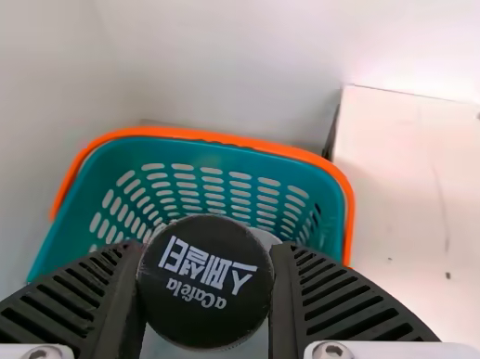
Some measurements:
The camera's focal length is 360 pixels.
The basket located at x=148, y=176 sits 434 millimetres from the camera.
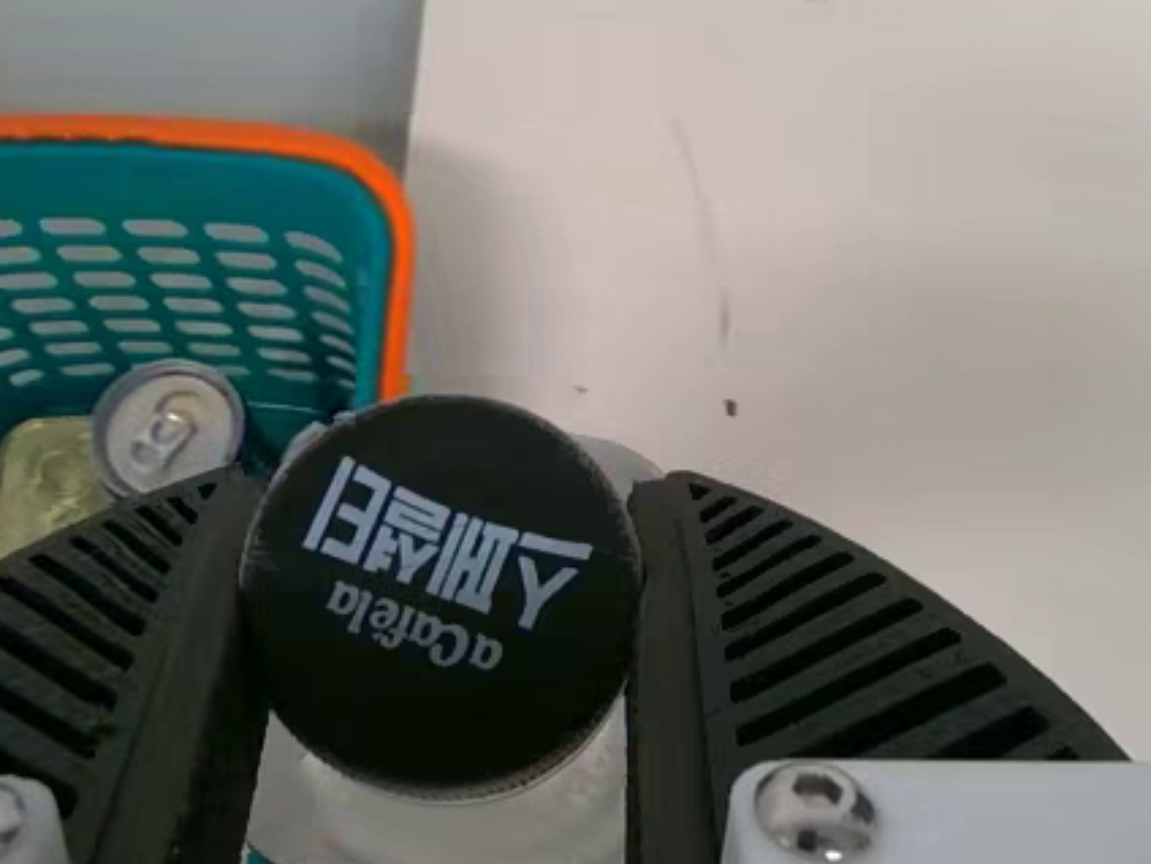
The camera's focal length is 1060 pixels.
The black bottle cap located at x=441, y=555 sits 103 millimetres from the camera.
